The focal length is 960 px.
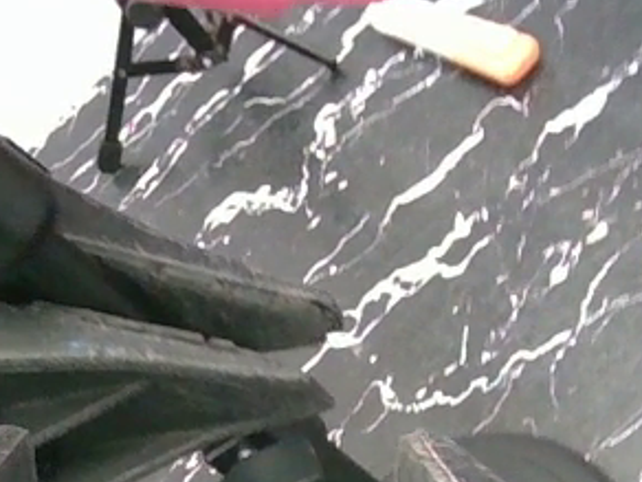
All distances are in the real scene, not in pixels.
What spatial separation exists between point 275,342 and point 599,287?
0.19 meters

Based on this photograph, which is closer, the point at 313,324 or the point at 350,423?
the point at 313,324

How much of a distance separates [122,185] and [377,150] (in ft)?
0.64

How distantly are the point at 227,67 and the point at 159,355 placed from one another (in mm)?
456

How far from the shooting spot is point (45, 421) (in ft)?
0.63

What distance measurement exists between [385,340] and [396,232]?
0.192 ft

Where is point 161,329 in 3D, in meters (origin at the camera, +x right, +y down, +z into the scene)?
(-0.031, 0.017, 0.182)

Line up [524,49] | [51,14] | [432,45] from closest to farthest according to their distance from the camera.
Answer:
[524,49], [432,45], [51,14]

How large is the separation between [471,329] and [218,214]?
0.19m

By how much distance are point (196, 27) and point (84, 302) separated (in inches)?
16.73

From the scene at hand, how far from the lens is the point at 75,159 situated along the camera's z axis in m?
0.66

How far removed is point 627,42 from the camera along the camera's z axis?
16.93 inches

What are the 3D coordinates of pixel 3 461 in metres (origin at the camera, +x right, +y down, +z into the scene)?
(-0.045, 0.031, 0.129)

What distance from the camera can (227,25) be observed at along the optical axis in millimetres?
613

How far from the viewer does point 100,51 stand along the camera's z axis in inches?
28.20

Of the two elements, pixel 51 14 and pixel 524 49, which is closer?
pixel 524 49

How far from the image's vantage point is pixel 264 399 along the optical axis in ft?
0.61

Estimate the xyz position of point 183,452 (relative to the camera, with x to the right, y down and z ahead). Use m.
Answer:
(-0.030, 0.045, 0.199)

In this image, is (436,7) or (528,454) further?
(436,7)

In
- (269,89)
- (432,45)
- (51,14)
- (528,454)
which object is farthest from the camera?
(51,14)

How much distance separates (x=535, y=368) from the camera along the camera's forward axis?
351mm

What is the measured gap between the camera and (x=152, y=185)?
0.58m

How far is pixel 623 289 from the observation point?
0.35m
